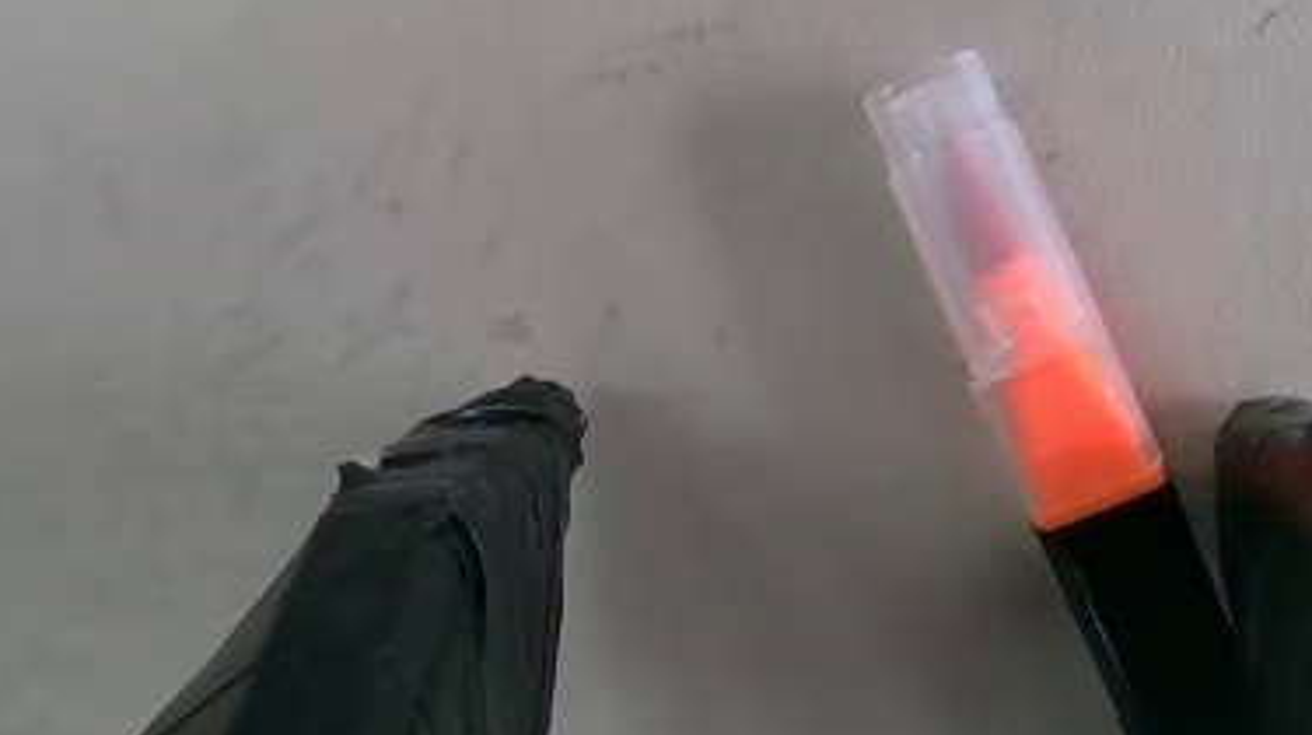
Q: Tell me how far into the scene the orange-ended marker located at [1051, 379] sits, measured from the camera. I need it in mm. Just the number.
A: 96
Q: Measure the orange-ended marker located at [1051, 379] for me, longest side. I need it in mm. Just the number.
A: 34
